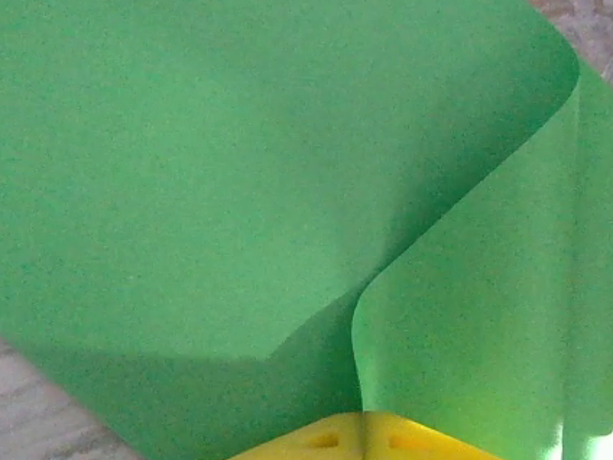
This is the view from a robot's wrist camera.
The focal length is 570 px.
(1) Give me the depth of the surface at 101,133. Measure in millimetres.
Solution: approx. 83 mm
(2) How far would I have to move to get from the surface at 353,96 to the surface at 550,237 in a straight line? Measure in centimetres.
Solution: approx. 4.5 cm
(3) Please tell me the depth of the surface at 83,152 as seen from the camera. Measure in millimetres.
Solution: approx. 82 mm
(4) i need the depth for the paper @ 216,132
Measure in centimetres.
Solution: approx. 8.7 cm
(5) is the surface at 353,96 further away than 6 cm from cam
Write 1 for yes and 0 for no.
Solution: 1
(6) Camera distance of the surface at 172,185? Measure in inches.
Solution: approx. 3.4 in
